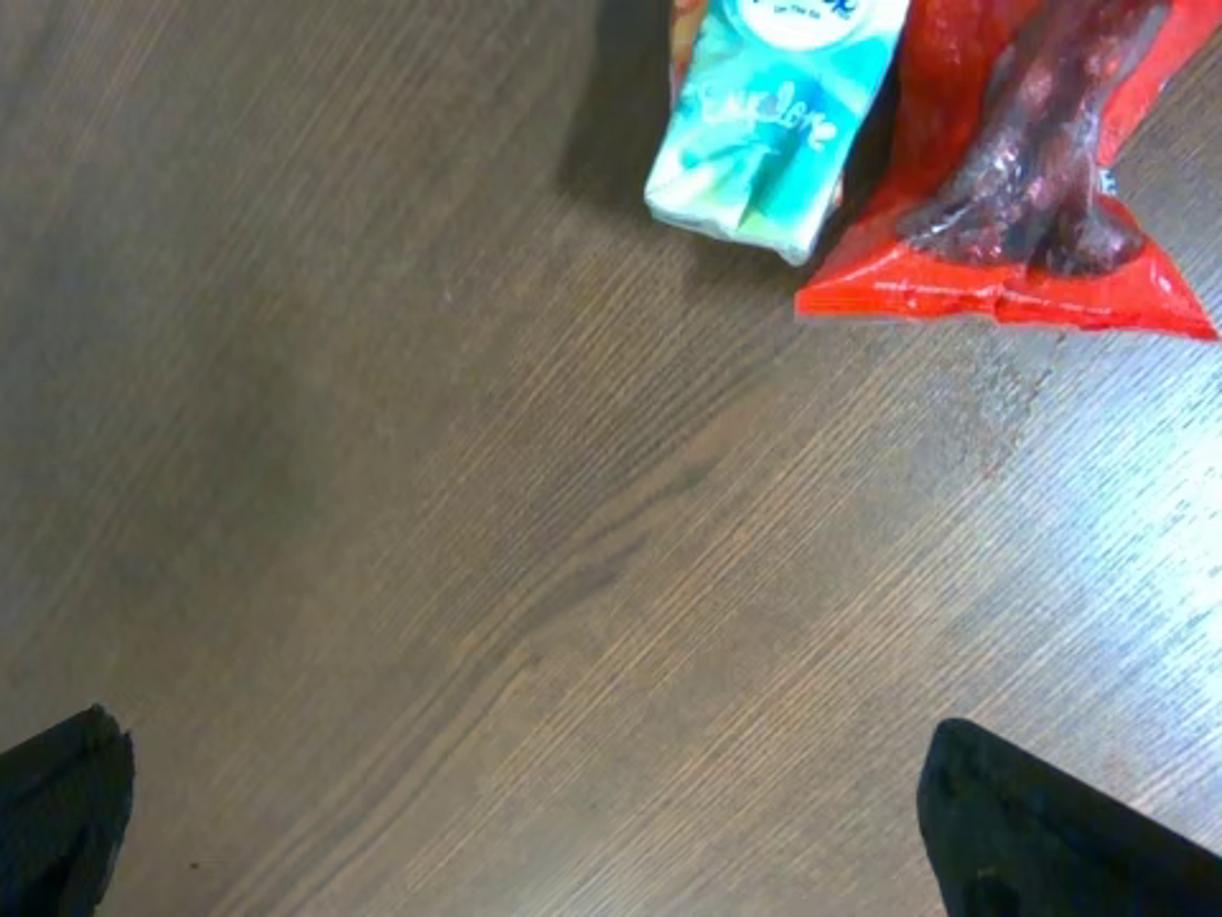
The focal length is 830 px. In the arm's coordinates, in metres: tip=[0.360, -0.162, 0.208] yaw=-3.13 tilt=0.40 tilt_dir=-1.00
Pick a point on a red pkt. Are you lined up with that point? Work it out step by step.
Red pkt: at (996, 238)
Where the gripper would land: (654, 499)
Gap right in the picture ~ 0.095 m
Gap up in the picture ~ 0.083 m
Picture right, in the arm's axes = (cos(yaw), sin(yaw)) = (cos(-3.13), sin(-3.13)) = (-1.000, -0.012)
Picture up, in the arm's axes = (-sin(yaw), cos(yaw)) = (0.012, -1.000)
Move = gap right * picture right + gap up * picture up = 0.095 * (-1.000, -0.012) + 0.083 * (0.012, -1.000) = (-0.094, -0.084) m
Target = tip + move = (0.360, -0.162) + (-0.094, -0.084) = (0.266, -0.246) m
Distance to move = sqrt((-0.094)**2 + (-0.084)**2) = 0.126 m
Lined up (within 0.02 m)? 0.126 >= 0.02, so no
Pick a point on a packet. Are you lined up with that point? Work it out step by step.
Packet: at (780, 62)
Where the gripper would land: (654, 499)
Gap right in the picture ~ 0.037 m
Gap up in the picture ~ 0.135 m
Picture right, in the arm's axes = (cos(yaw), sin(yaw)) = (cos(-3.13), sin(-3.13)) = (-1.000, -0.012)
Picture up, in the arm's axes = (-sin(yaw), cos(yaw)) = (0.012, -1.000)
Move = gap right * picture right + gap up * picture up = 0.037 * (-1.000, -0.012) + 0.135 * (0.012, -1.000) = (-0.035, -0.135) m
Target = tip + move = (0.360, -0.162) + (-0.035, -0.135) = (0.325, -0.297) m
Distance to move = sqrt((-0.035)**2 + (-0.135)**2) = 0.139 m
Lined up (within 0.02 m)? 0.139 >= 0.02, so no
